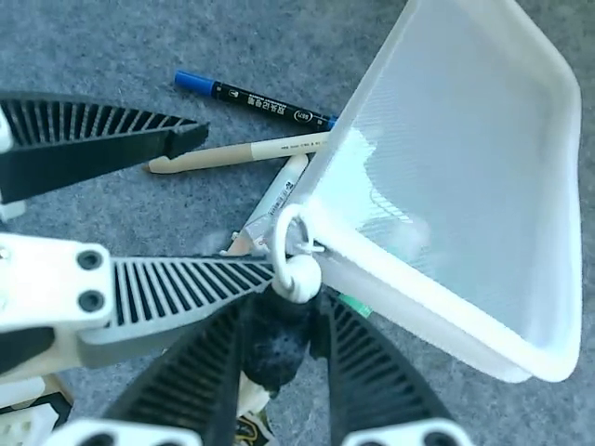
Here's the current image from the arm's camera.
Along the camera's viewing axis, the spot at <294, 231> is 12.8 cm out.
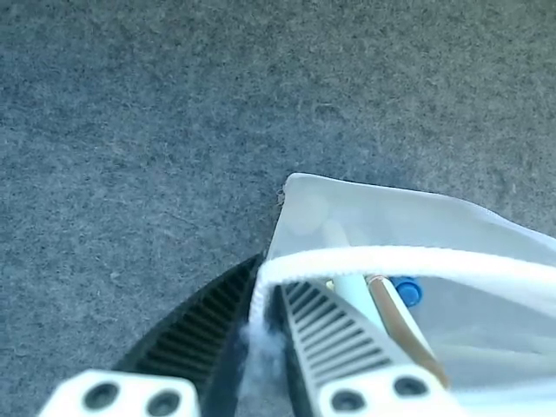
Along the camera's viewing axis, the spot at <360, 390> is 7.2 cm out.
